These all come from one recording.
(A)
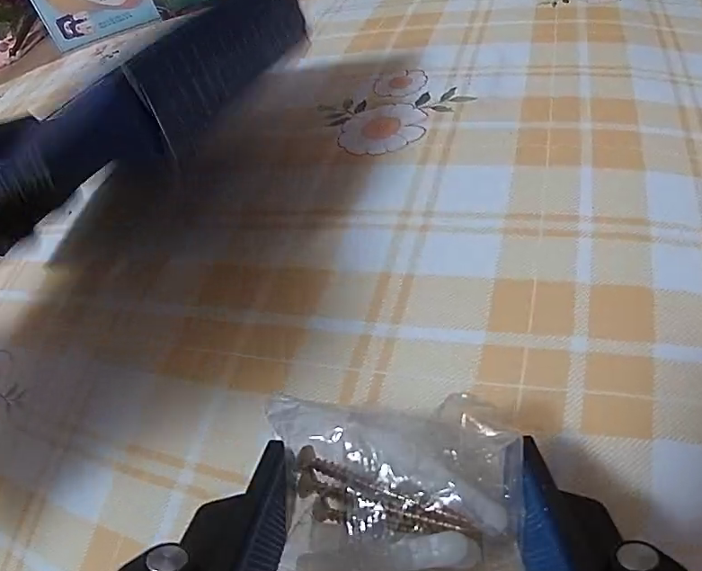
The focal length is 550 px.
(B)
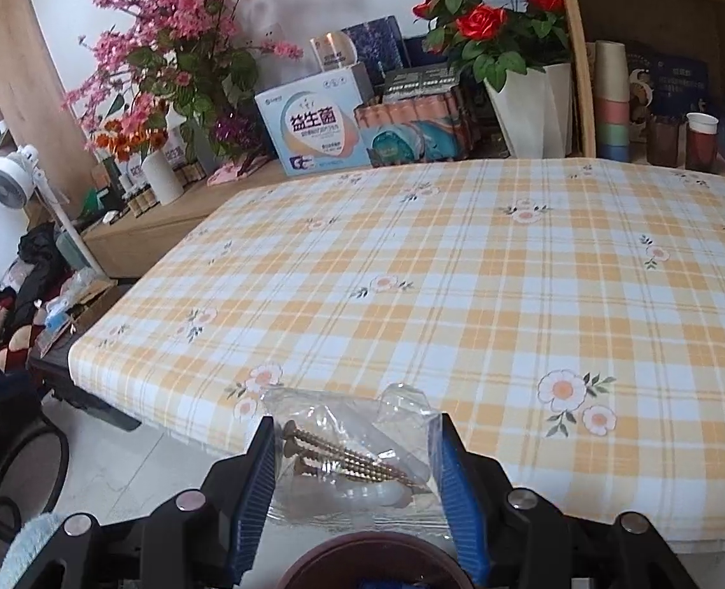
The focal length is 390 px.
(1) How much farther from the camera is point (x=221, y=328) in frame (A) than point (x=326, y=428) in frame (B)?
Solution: 2.6 inches.
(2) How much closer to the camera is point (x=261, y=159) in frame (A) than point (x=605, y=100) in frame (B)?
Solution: 10.7 inches.
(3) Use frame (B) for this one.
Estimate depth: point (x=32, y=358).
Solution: 44.7 inches.
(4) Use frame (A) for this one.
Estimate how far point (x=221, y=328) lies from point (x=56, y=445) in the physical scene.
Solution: 3.0 inches.
